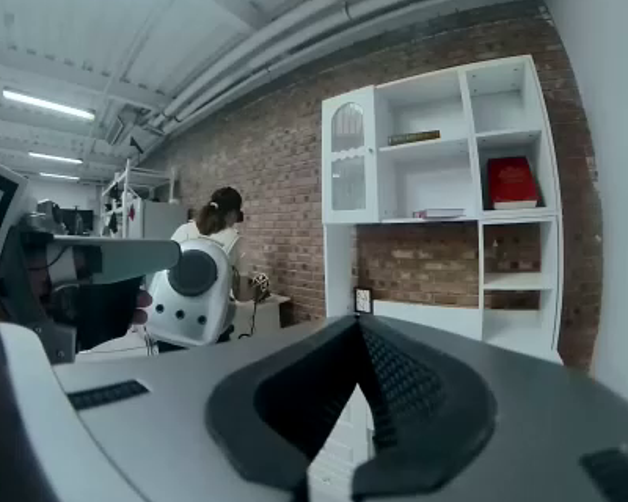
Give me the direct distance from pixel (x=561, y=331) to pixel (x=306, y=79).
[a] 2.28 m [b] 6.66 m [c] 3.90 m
a
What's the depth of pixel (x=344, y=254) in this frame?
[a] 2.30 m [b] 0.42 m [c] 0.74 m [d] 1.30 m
d
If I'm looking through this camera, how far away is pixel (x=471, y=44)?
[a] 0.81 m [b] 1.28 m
a
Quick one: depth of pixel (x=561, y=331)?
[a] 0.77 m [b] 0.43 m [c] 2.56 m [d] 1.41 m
a
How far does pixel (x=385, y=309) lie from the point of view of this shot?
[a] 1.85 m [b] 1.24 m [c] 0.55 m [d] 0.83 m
b
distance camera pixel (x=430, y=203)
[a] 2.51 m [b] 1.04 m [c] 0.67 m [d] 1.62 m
b
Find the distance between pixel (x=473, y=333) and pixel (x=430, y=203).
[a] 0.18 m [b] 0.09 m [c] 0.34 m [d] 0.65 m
d
